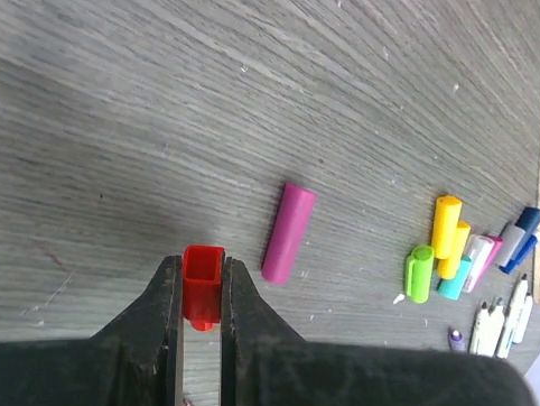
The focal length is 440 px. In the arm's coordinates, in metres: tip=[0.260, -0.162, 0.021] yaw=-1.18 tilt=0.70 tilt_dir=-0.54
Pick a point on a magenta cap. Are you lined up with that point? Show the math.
Magenta cap: at (288, 233)
Where the gripper would land, going straight down: (183, 254)
Error right in the image ≈ 0.041 m
Error up in the image ≈ 0.000 m
Image right, in the arm's axes = (cos(yaw), sin(yaw)) = (cos(-1.18), sin(-1.18)) = (0.381, -0.925)
Image up, in the arm's axes = (-sin(yaw), cos(yaw)) = (0.925, 0.381)
Move = error right · image right + error up · image up = 0.041 · (0.381, -0.925) + 0.000 · (0.925, 0.381) = (0.016, -0.038) m
Target = tip + move = (0.260, -0.162) + (0.016, -0.038) = (0.276, -0.200) m
Length of the move = √(0.016² + (-0.038)²) = 0.041 m
Lined up (within 0.02 m)? 0.041 ≥ 0.02, so no
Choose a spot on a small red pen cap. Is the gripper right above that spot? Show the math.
Small red pen cap: at (205, 282)
Where the gripper would land, going straight down: (183, 254)
Error right in the image ≈ -0.011 m (as if seen from straight overhead; perspective puts the point's pixel right of the landing spot)
Error up in the image ≈ 0.011 m (as if seen from straight overhead; perspective puts the point's pixel below the landing spot)
Image right, in the arm's axes = (cos(yaw), sin(yaw)) = (cos(-1.18), sin(-1.18)) = (0.381, -0.925)
Image up, in the arm's axes = (-sin(yaw), cos(yaw)) = (0.925, 0.381)
Move = error right · image right + error up · image up = -0.011 · (0.381, -0.925) + 0.011 · (0.925, 0.381) = (0.006, 0.014) m
Target = tip + move = (0.260, -0.162) + (0.006, 0.014) = (0.266, -0.148) m
Length of the move = √(0.006² + 0.014²) = 0.015 m
Lined up (within 0.02 m)? 0.015 < 0.02, so yes
